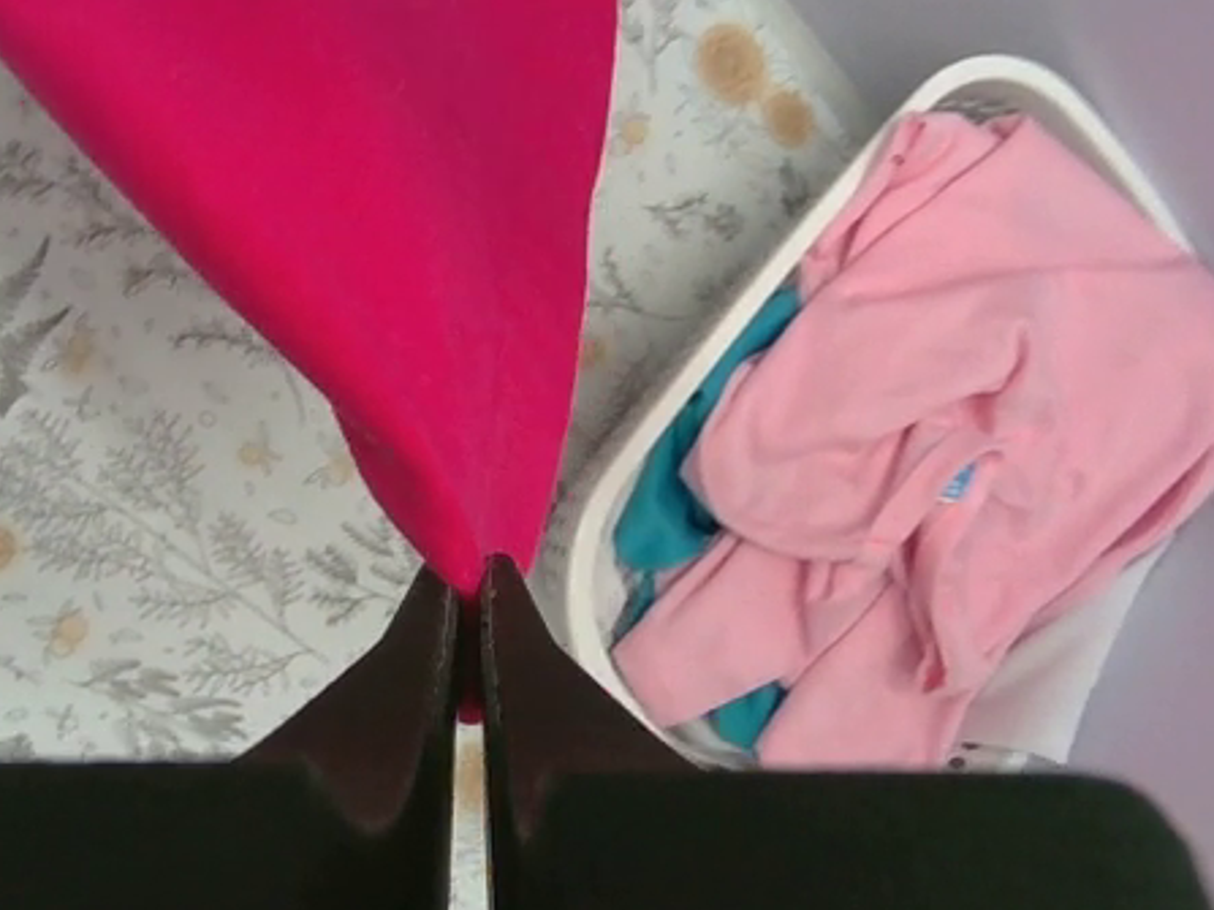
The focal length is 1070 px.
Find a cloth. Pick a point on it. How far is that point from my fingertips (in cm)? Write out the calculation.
Where the fingertips would meet: at (471, 576), depth ≈ 14.9 cm
Cloth: at (1003, 319), depth ≈ 43.4 cm
Forward = object depth - fingertip depth = 43.4 - 14.9 = 28.5 cm
Right of the fingertips ≈ 21.5 cm
Down from the fingertips ≈ -6.8 cm
Distance = √(forward² + right² + down²) = √(28.5² + 21.5² + (-6.8)²) = 36.3 cm
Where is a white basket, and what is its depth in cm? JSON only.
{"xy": [989, 80], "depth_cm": 46.5}
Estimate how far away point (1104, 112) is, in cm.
47.7
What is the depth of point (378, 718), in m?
0.09
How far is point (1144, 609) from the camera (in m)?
0.48
